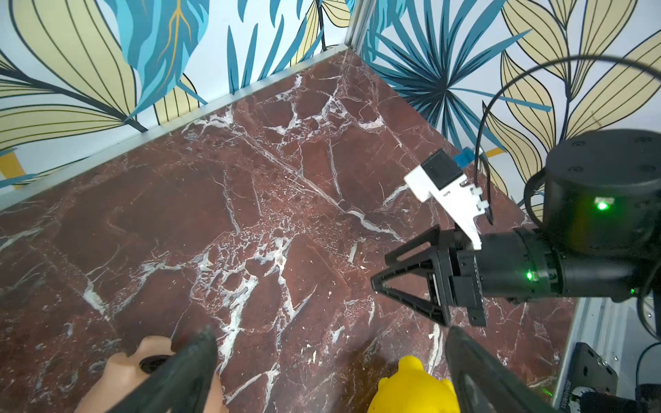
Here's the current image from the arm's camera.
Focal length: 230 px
gap fingertips the yellow piggy bank located at x=415, y=390 = 213 millimetres
